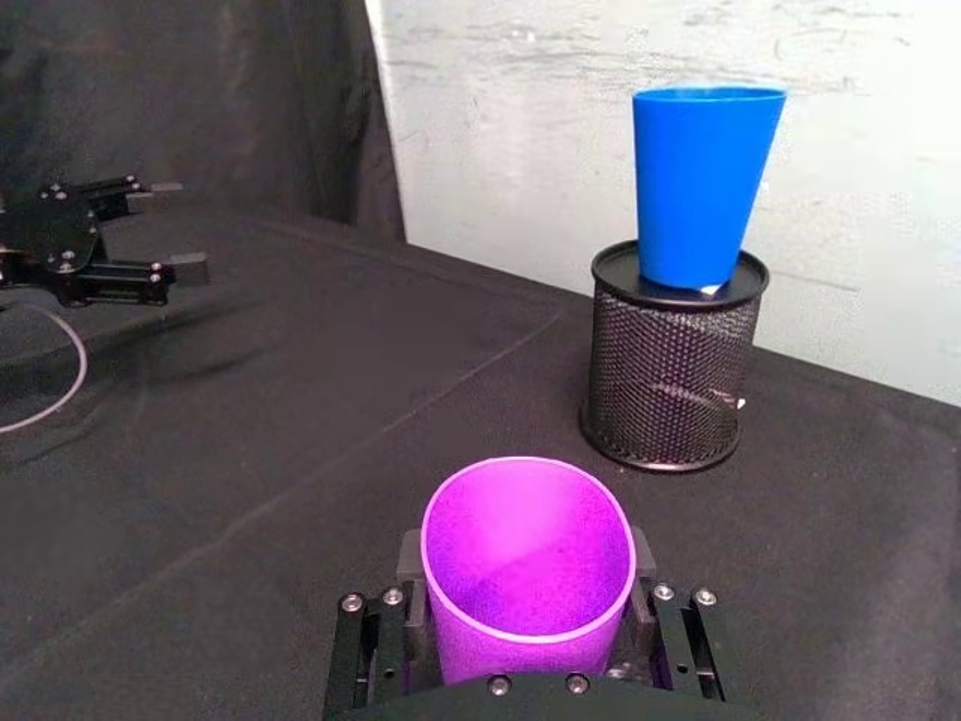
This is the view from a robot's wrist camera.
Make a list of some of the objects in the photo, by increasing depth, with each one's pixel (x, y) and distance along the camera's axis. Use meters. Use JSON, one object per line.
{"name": "blue plastic cup", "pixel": [701, 152], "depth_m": 0.240}
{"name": "black mesh pen holder", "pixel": [668, 368], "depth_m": 0.280}

